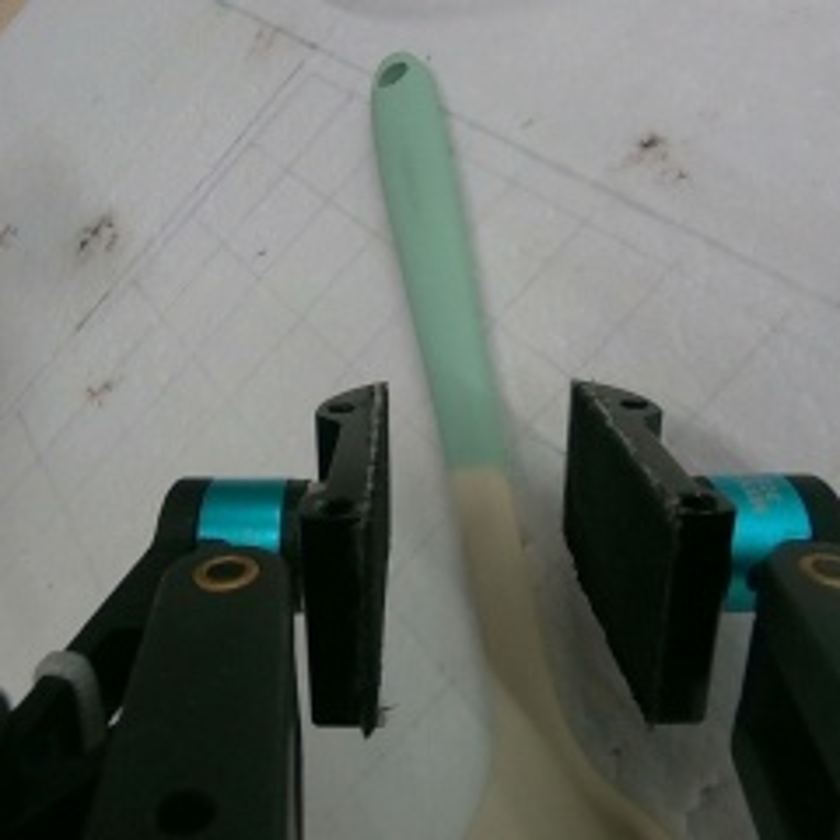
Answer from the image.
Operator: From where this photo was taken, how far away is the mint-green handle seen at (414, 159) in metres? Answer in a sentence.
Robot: The range from the camera to the mint-green handle seen at (414, 159) is 0.162 m.
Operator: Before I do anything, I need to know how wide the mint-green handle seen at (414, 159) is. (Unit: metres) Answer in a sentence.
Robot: The physical width of the mint-green handle seen at (414, 159) comes out to 0.014 m.
